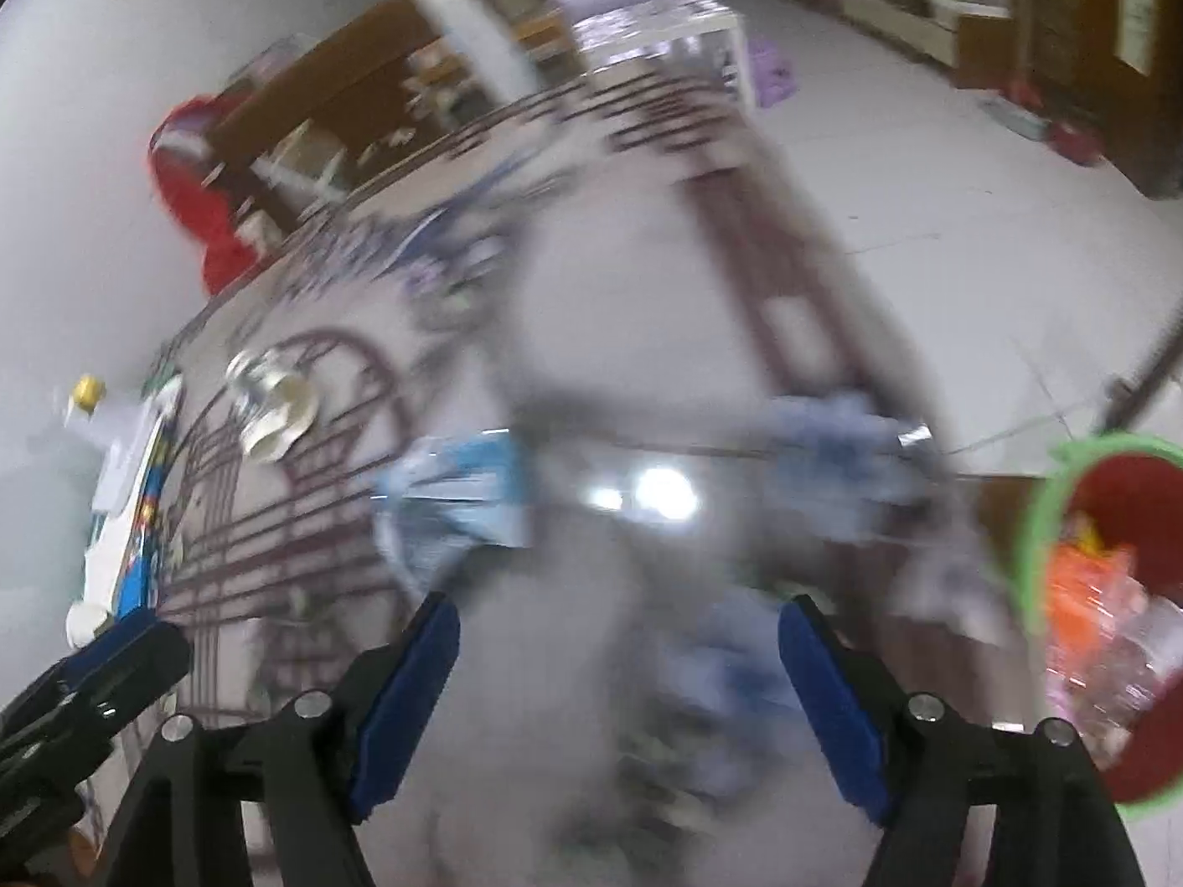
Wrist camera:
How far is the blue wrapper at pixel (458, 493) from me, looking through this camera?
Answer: 20.5 cm or so.
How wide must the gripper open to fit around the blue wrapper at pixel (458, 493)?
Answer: Approximately 5.4 cm.
